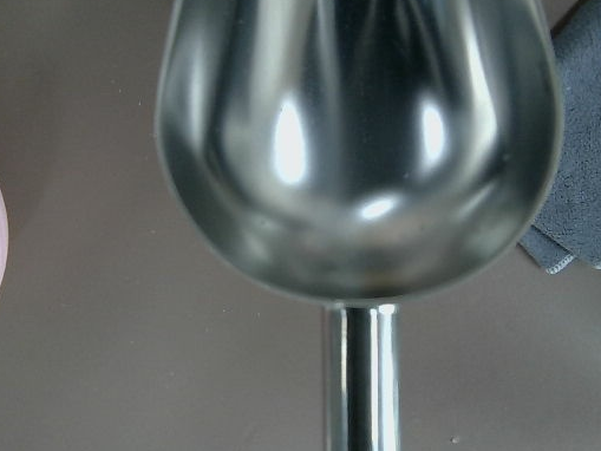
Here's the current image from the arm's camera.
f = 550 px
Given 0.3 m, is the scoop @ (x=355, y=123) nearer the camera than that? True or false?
true

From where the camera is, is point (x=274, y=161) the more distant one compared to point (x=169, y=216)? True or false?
false

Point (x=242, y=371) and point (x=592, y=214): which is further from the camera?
point (x=242, y=371)

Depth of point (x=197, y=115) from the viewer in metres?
about 0.138 m

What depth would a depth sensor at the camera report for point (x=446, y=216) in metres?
about 0.134 m

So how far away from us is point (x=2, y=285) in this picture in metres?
about 0.360 m

